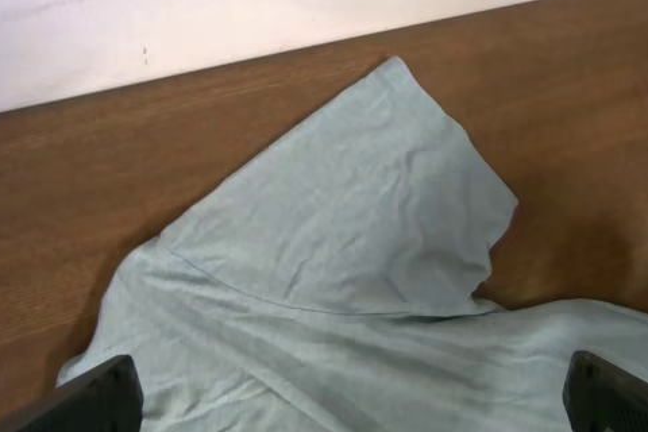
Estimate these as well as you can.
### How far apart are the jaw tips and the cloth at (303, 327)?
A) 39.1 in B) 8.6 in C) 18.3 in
B

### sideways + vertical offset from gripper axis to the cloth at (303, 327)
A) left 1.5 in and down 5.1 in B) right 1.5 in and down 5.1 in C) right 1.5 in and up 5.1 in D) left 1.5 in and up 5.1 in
A

